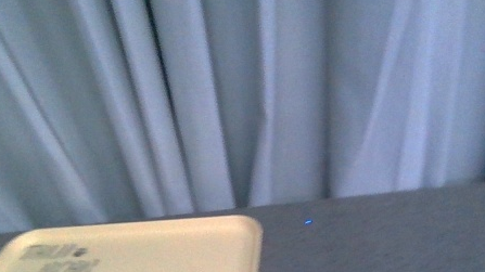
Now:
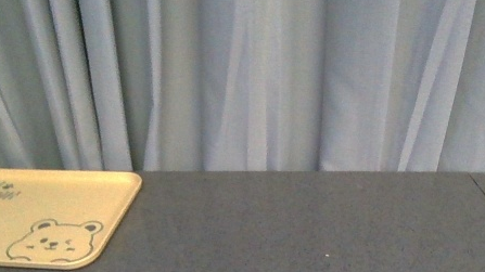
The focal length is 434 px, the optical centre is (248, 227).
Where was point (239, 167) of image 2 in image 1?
[384, 187]
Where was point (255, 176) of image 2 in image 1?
[412, 199]
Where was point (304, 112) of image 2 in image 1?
[480, 101]
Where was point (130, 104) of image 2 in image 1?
[229, 121]
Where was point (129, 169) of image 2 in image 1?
[233, 208]
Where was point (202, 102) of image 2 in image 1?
[333, 106]
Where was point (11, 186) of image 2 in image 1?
[84, 252]
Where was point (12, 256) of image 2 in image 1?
out of view
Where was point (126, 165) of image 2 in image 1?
[227, 202]
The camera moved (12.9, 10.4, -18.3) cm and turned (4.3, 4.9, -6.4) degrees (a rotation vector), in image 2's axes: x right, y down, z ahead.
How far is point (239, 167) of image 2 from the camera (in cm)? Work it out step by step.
Same point in image 1: (384, 187)
Lens distortion: small
With the camera's turn undone = (384, 187) rotated by (-4.3, -4.9, 6.4) degrees = (346, 233)
Disparity in x = 346 - 239 = 107 px
Pixels from centre = 346 - 248 = 98 px
Depth = (focal length * move right - pixels from centre * move ahead) / disparity = (434 * 12.9 - 98 * (-18.3)) / 107 = (5598.6 - (-1793.4)) / 107 = 7392 / 107 = 69.1 cm
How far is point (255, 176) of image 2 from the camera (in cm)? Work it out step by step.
Same point in image 1: (412, 199)
Lens distortion: small
With the camera's turn undone = (412, 199) rotated by (-4.3, -4.9, 6.4) degrees = (371, 248)
Disparity in x = 371 - 255 = 116 px
Pixels from centre = 371 - 248 = 123 px
Depth = (focal length * move right - pixels from centre * move ahead) / disparity = (434 * 12.9 - 123 * (-18.3)) / 116 = (5598.6 - (-2250.9)) / 116 = 7849.5 / 116 = 67.7 cm
